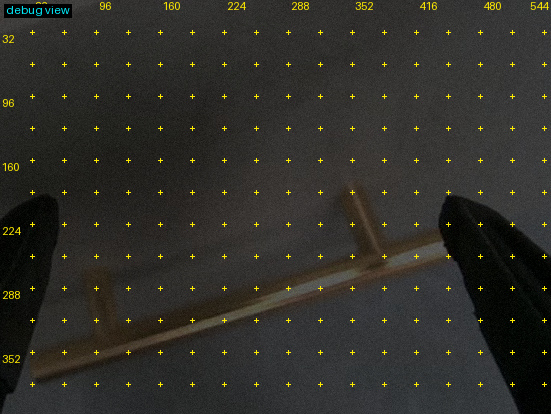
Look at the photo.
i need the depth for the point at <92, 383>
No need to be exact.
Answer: Roughly 598 millimetres
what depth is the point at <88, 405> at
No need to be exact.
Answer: Roughly 592 millimetres
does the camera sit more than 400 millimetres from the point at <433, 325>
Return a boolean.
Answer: True
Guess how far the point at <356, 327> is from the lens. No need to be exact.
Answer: Roughly 602 millimetres
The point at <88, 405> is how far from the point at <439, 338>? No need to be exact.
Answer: Roughly 418 millimetres
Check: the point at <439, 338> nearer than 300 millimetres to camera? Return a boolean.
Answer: False
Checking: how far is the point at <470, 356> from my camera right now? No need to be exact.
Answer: Roughly 582 millimetres
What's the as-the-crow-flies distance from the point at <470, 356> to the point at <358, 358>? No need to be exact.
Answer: Roughly 120 millimetres
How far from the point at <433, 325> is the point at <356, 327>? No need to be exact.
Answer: Roughly 83 millimetres
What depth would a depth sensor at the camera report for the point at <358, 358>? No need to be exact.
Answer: Roughly 585 millimetres
